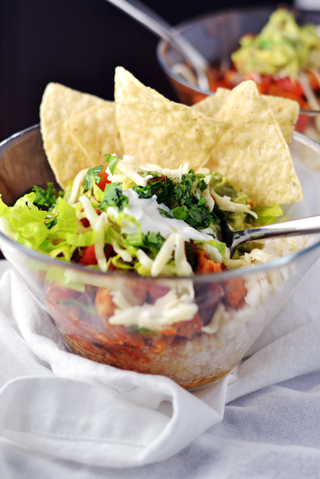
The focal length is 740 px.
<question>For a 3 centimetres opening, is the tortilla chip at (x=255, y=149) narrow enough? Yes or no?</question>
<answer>No.</answer>
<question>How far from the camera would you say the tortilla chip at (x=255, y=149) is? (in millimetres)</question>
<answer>Looks like 367 millimetres.</answer>
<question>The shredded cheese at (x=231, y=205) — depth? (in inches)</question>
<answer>Estimated at 13.4 inches.</answer>
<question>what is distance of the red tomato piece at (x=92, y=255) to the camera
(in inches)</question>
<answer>11.6 inches from the camera.</answer>
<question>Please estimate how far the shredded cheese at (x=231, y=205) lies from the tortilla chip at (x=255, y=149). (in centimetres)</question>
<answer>4.1 centimetres or so.</answer>
